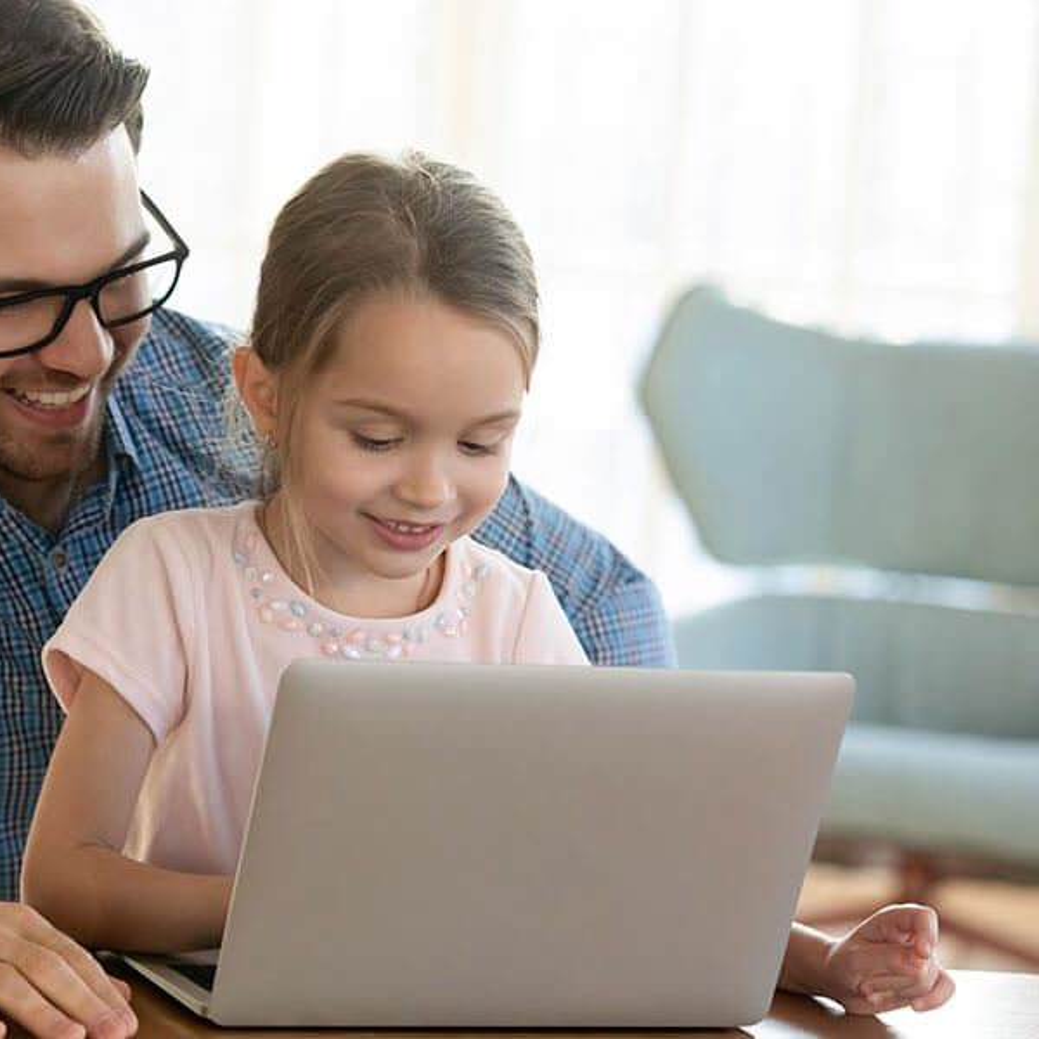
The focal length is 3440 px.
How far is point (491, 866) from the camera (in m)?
1.79
